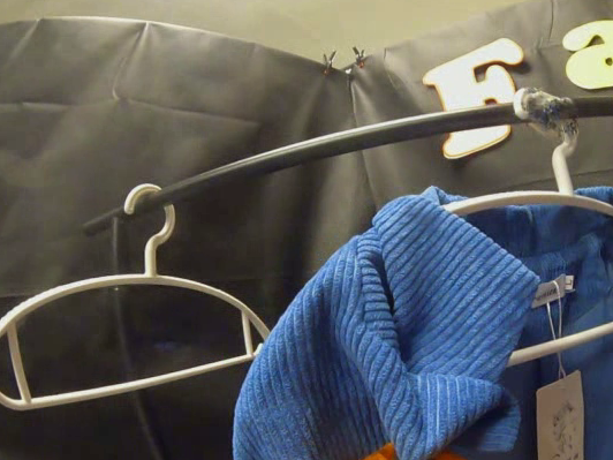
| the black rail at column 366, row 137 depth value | 24.0 cm |
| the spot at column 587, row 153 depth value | 53.2 cm |
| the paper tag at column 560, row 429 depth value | 14.3 cm |
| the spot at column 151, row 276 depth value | 30.5 cm |
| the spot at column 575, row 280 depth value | 18.6 cm |
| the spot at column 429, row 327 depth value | 12.7 cm |
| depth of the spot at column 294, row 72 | 100.5 cm |
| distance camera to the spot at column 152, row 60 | 72.3 cm |
